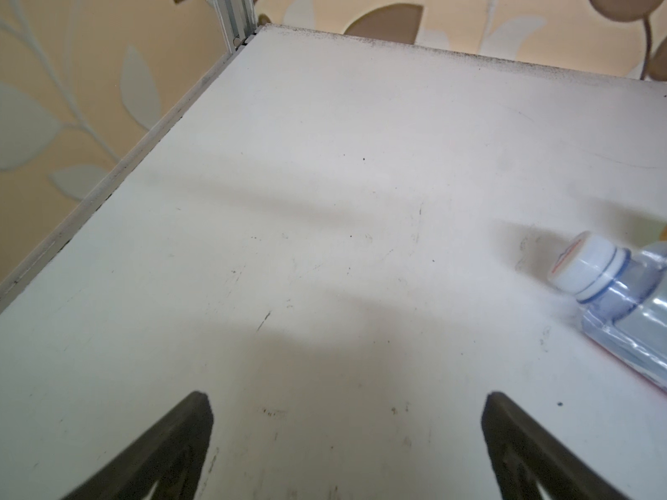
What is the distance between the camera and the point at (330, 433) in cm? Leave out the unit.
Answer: 13.3
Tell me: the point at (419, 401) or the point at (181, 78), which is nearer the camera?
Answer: point at (419, 401)
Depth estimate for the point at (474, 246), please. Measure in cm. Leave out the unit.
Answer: 18.4
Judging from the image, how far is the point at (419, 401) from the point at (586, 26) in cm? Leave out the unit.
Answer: 41.9
